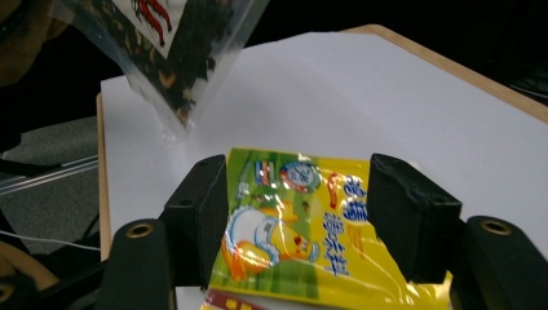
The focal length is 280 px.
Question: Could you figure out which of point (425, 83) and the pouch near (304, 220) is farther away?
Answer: Point (425, 83).

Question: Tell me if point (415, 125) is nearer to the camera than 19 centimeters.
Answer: No.

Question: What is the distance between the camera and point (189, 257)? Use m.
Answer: About 0.07 meters.

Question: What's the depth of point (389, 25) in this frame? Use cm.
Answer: About 148 centimeters.

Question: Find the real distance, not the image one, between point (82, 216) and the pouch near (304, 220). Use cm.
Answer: About 114 centimeters.

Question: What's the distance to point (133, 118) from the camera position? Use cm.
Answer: About 38 centimeters.

